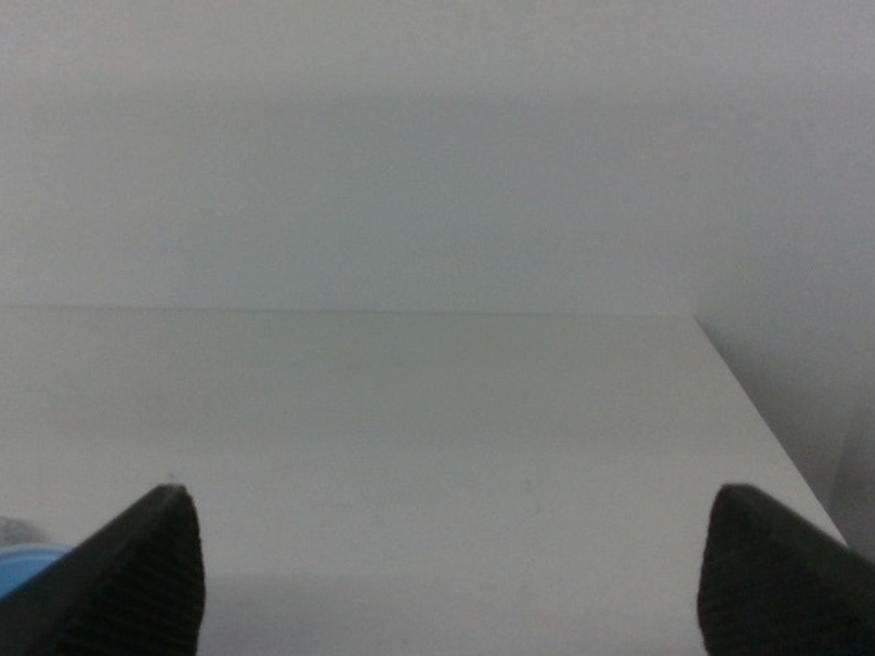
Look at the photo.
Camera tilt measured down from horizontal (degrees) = 24
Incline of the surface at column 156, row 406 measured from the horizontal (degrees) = 0
